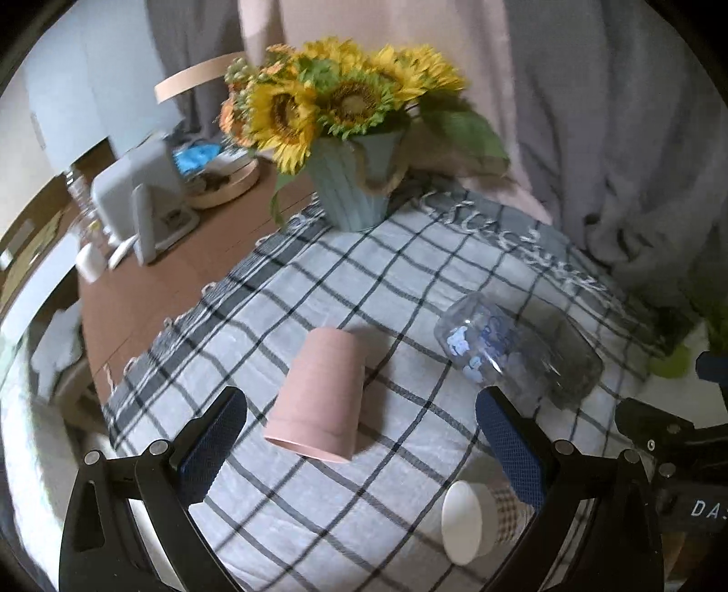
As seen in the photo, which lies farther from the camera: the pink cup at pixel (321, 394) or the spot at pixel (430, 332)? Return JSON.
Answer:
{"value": "spot at pixel (430, 332)"}
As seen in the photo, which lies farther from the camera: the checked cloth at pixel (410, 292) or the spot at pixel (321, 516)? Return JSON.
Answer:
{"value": "checked cloth at pixel (410, 292)"}
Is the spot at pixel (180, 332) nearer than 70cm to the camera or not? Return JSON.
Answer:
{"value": true}
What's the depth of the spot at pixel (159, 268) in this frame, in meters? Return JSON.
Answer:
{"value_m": 0.39}
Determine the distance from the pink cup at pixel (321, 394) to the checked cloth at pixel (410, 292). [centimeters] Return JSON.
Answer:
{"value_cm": 18}
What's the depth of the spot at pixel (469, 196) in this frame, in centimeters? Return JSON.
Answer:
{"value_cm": 39}
